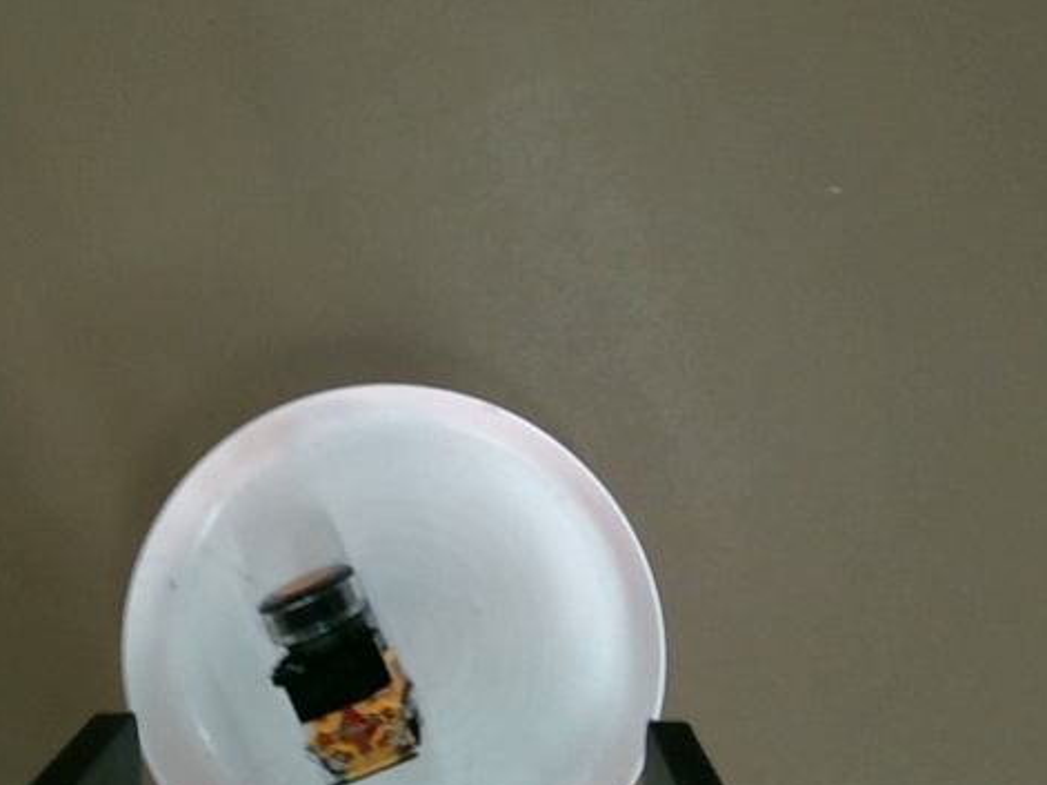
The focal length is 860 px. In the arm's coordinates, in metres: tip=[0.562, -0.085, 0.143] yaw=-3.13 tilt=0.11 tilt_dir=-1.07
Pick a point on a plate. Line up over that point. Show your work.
Plate: pixel (496, 539)
Where the gripper would land: (444, 589)
Error right in the image ≈ 0.019 m
Error up in the image ≈ 0.019 m
Image right, in the arm's axes = (cos(yaw), sin(yaw)) = (cos(-3.13), sin(-3.13)) = (-1.000, -0.012)
Image up, in the arm's axes = (-sin(yaw), cos(yaw)) = (0.012, -1.000)
Move = error right × image right + error up × image up = 0.019 × (-1.000, -0.012) + 0.019 × (0.012, -1.000) = (-0.019, -0.019) m
New position = tip + move = (0.562, -0.085) + (-0.019, -0.019) = (0.543, -0.104) m
Length of the move = √((-0.019)² + (-0.019)²) = 0.027 m
Lined up before moving (within 0.02 m)? 0.027 ≥ 0.02, so no
